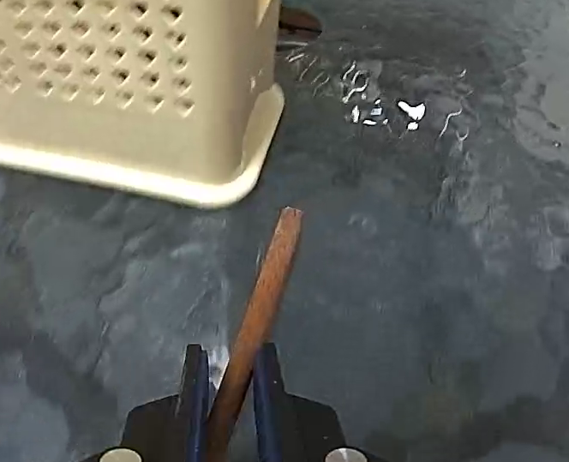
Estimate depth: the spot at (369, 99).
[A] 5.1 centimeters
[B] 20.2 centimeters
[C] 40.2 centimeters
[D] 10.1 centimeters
B
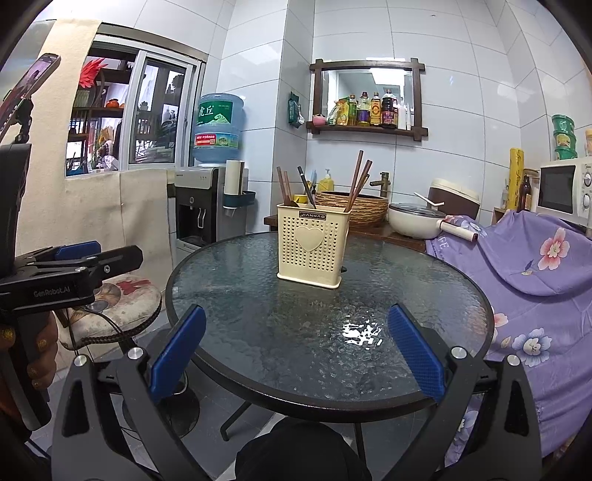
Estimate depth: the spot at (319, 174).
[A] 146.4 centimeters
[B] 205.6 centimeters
A
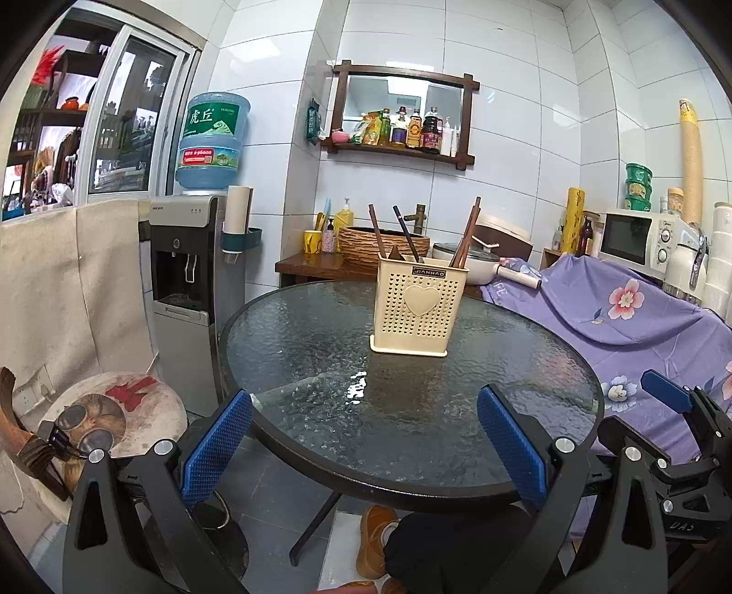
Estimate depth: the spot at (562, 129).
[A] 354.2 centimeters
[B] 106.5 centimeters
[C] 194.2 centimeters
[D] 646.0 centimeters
B
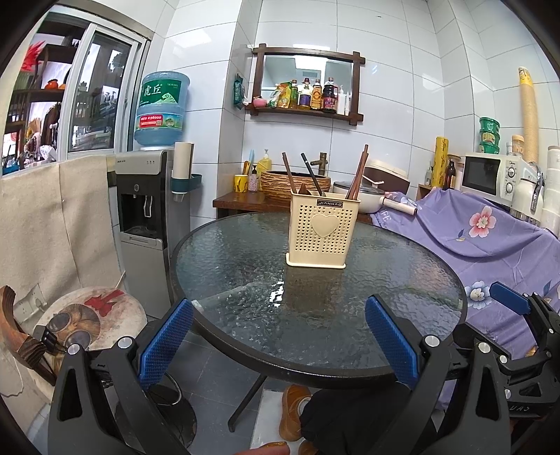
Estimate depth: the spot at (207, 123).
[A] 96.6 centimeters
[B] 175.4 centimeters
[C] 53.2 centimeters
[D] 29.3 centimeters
A
